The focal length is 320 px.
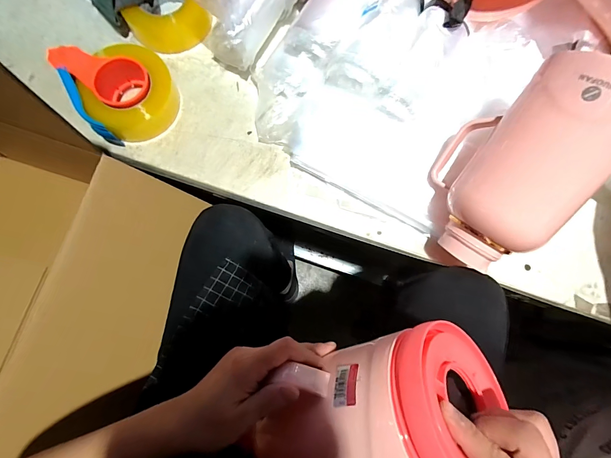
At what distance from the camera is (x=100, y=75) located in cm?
44.6

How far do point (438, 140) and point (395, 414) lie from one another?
40.0cm

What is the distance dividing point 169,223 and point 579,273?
0.64 m

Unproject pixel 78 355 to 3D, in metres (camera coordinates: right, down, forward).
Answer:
(-0.307, 0.171, 0.424)

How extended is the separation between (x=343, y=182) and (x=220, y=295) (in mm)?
242

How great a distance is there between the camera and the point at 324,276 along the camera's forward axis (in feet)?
3.35

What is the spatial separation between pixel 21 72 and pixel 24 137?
0.971ft

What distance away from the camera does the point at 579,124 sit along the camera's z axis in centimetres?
33.4

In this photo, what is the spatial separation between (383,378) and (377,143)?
372mm

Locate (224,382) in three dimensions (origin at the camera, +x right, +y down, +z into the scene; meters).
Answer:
(-0.075, 0.141, 0.291)

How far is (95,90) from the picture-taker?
44.9 centimetres

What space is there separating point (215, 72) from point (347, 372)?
1.604ft

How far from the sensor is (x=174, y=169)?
0.48 m

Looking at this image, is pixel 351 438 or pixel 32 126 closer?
pixel 351 438

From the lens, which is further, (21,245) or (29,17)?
(21,245)

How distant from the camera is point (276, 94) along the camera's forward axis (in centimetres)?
51.3

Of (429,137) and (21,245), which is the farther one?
(21,245)

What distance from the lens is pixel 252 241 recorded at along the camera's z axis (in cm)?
43.9

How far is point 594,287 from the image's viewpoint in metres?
0.48

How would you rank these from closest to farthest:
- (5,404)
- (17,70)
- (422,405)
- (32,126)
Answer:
(422,405)
(5,404)
(17,70)
(32,126)

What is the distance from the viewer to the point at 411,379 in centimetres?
24.0

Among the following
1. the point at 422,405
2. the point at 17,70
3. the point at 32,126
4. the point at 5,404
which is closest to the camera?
the point at 422,405

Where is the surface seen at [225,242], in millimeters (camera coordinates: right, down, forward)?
(-109, 18, 433)
